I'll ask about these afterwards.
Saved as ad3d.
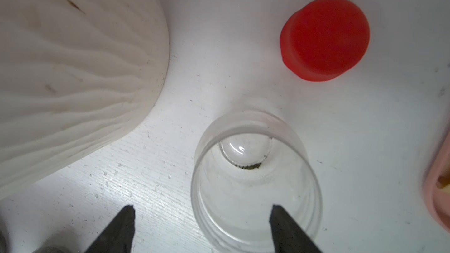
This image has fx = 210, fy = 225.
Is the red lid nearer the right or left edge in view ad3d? Right
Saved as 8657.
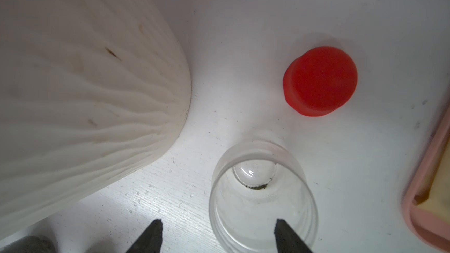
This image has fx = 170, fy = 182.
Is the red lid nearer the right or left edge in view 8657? Right
